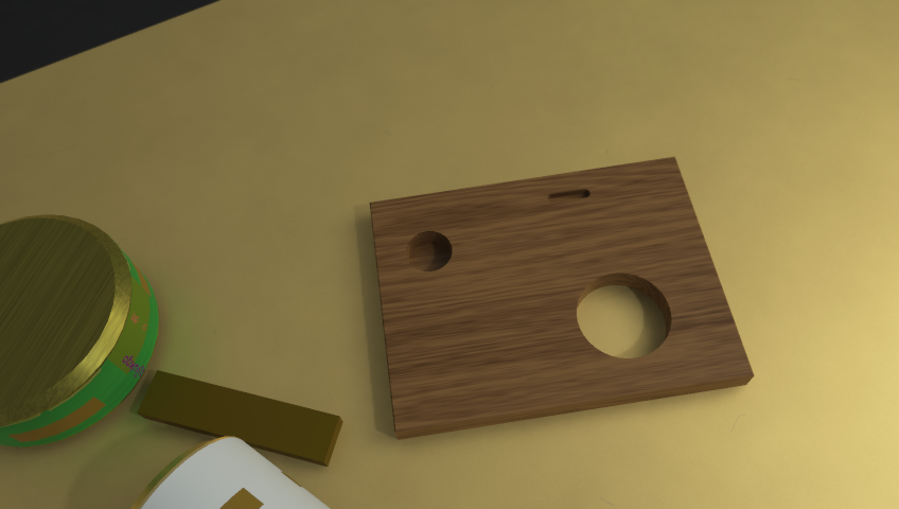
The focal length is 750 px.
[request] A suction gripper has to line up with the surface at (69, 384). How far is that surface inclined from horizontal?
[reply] About 45 degrees.
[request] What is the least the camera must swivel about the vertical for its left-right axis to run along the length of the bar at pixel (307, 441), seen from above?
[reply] About 15 degrees.
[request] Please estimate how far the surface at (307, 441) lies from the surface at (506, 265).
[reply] About 4.0 inches.
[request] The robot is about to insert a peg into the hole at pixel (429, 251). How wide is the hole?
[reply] About 0.7 inches.
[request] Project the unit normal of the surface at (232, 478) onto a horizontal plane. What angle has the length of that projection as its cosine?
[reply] About 53 degrees.
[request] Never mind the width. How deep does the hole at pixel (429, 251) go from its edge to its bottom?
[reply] About 0.4 inches.
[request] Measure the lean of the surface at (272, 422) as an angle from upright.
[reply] About 90 degrees.
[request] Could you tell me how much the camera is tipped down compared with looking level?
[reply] About 61 degrees.
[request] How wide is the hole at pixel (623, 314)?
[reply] About 1.4 inches.
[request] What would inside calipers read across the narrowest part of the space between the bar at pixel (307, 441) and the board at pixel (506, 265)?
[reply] About 0.8 inches.
